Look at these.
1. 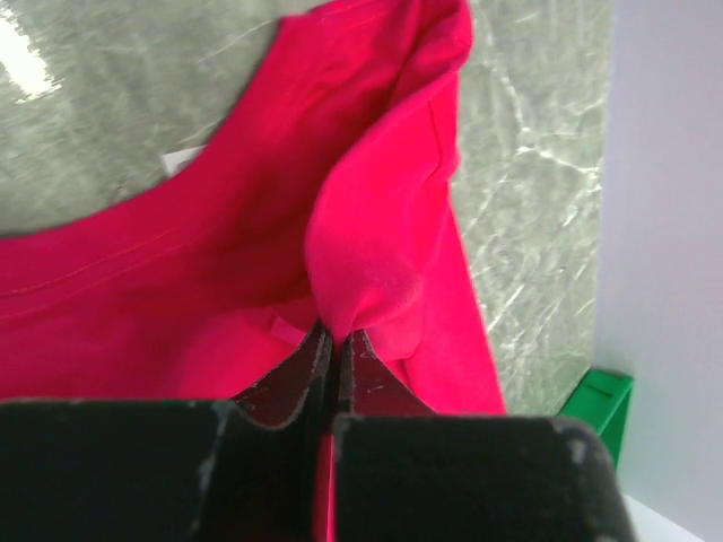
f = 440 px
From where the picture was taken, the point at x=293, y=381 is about 9.0cm away.
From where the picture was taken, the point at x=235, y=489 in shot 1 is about 4.0cm away.
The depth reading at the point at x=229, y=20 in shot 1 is 17.7cm.
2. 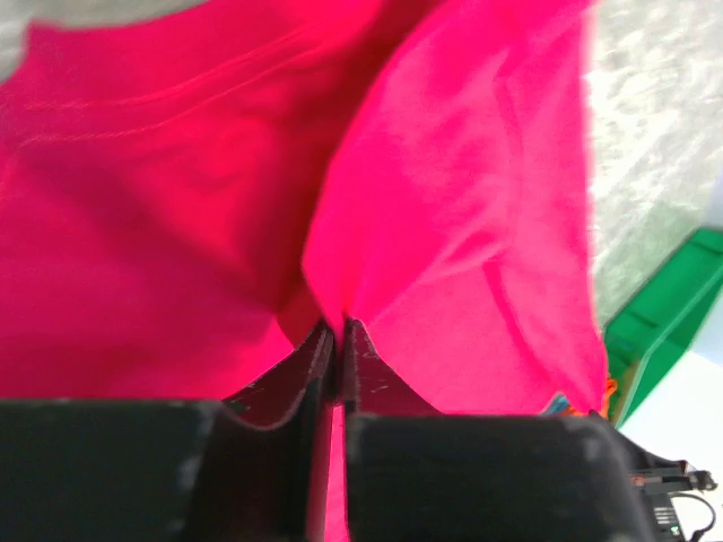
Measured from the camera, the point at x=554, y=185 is 29.7cm away.
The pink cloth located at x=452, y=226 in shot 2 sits 22.7cm from the camera.
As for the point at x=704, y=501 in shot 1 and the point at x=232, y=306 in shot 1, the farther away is the point at x=704, y=501 in shot 1.
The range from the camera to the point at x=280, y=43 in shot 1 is 18.8cm.
